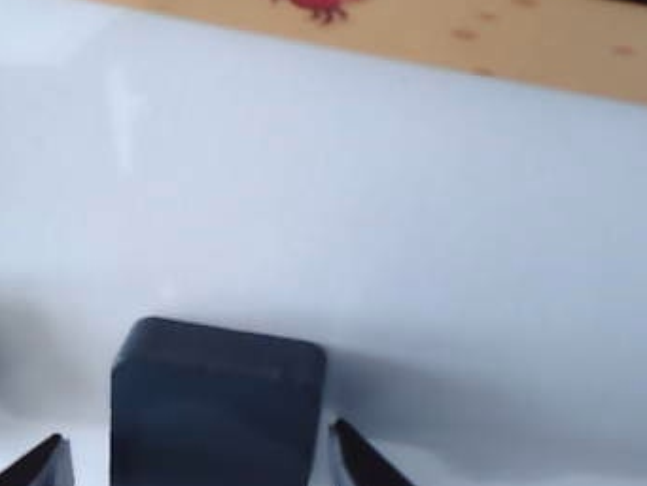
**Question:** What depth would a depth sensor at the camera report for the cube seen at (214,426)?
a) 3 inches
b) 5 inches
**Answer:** b

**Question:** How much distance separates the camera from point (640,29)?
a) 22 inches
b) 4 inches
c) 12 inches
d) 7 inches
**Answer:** b

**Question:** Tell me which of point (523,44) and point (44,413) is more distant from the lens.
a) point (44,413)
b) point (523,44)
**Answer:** a

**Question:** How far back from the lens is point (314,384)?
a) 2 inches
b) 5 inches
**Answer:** b

